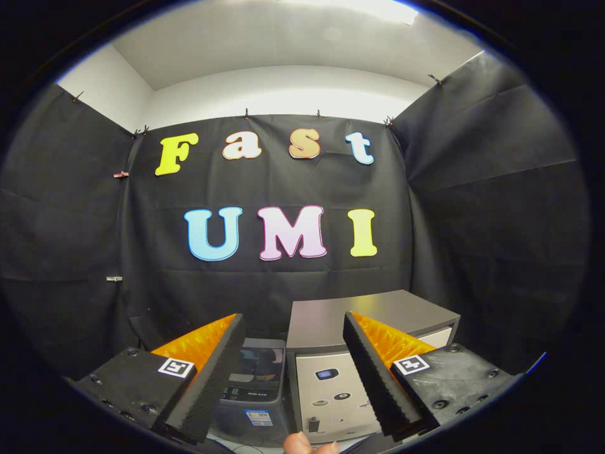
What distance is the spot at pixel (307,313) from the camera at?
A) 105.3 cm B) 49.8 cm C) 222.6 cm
B

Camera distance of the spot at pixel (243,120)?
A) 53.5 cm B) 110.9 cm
B

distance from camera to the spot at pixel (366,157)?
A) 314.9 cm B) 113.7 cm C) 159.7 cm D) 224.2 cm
B

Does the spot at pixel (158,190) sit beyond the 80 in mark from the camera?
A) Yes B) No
B

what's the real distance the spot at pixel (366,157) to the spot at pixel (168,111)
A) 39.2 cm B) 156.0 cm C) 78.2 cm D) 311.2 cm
B

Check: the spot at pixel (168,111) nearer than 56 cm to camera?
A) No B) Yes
A

